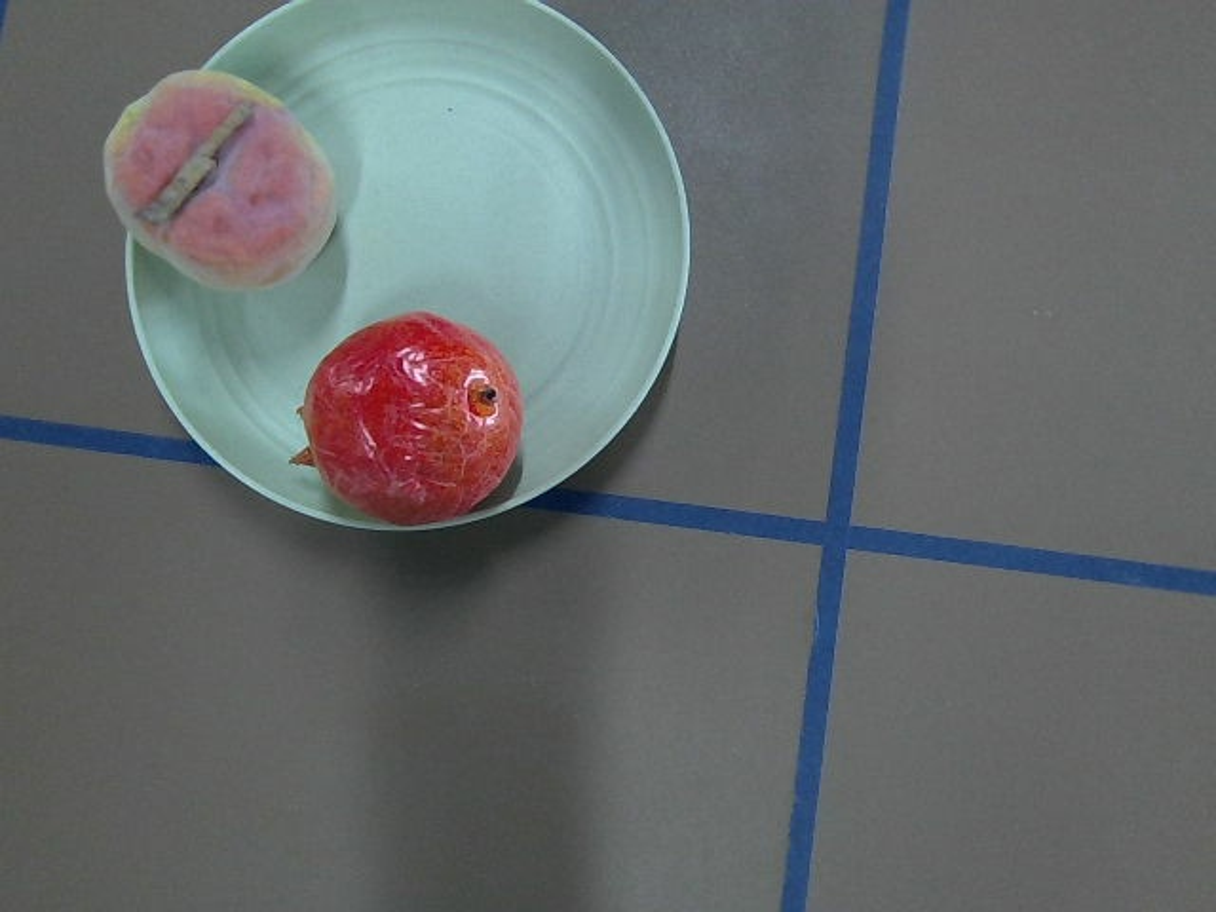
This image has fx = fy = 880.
**Question:** Grasp planning: width of the red fruit at (x=411, y=413)?
**Answer:** 78 millimeters

**Question:** Need the farther of the mint green plate and the peach at (x=217, y=179) from the camera.
**Answer:** the mint green plate

**Question:** How far away does the red fruit at (x=411, y=413) sit from the point where this was shot?
**Answer:** 305 millimeters

